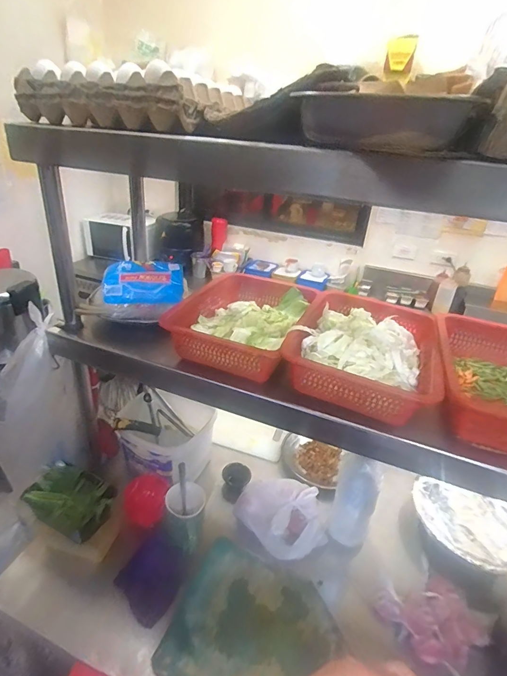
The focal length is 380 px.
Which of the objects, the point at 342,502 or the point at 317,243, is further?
the point at 317,243

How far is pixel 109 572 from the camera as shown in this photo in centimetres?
78.3

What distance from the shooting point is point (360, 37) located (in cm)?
200.7

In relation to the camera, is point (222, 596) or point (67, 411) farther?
point (67, 411)

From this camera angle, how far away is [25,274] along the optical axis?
5.696ft

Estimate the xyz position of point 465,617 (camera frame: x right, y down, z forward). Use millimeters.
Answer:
(389, 512, 727)

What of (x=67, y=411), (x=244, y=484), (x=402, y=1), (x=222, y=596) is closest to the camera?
(x=222, y=596)

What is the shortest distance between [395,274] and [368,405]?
1.786m

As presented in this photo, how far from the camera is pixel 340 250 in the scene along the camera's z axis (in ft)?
7.287

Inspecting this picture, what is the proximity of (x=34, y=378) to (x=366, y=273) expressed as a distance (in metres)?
1.878

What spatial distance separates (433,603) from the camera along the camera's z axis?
767 millimetres

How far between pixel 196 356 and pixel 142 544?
1.586ft

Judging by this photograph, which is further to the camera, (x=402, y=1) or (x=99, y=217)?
(x=99, y=217)

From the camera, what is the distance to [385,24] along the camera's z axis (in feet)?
6.422

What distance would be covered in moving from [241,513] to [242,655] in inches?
9.59

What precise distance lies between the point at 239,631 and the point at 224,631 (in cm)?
2.8

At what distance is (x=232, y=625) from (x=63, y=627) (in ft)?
1.006

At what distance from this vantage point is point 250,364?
596 millimetres

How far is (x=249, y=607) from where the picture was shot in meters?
0.740

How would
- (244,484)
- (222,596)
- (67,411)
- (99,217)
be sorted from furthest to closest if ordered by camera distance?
(99,217), (244,484), (67,411), (222,596)

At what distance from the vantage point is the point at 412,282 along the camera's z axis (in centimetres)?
212.0

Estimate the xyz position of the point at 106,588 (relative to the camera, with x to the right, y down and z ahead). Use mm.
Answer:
(-295, 500, 760)

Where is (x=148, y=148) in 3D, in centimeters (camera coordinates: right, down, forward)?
(-36.1, -65.1, 124.8)
